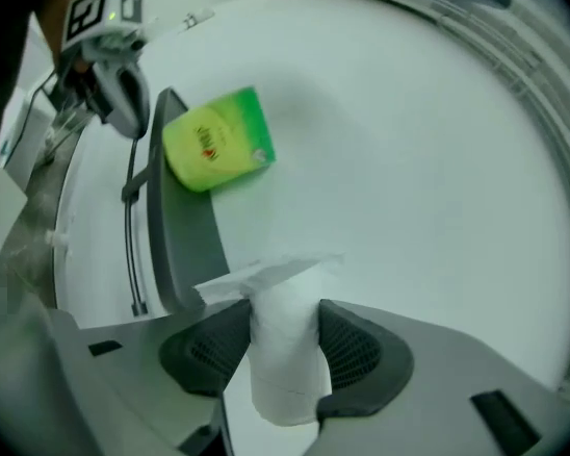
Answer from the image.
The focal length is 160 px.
Q1. At what distance from the camera does the surface at (394, 221) appear?
A1. About 17.1 centimeters.

Q2. depth of the surface at (202, 142)
A2. About 12.5 centimeters.

Q3. Can you measure the surface at (189, 245) to the surface at (181, 156)?
A3. About 8.6 centimeters.

Q4. How much distance separates the camera from the surface at (189, 245)?
A4. About 13.0 centimeters.

Q5. The surface at (181, 156) or the surface at (319, 239): which one is farther away from the camera?
A5. The surface at (319, 239).

Q6. Please tell me the depth of the surface at (207, 236) as seen from the camera.
A6. About 16.6 centimeters.

Q7. how far between the surface at (183, 109) and the surface at (319, 239)
A7. About 27.4 centimeters.

Q8. Quick one: depth of the surface at (183, 109)?
A8. About 17.8 centimeters.

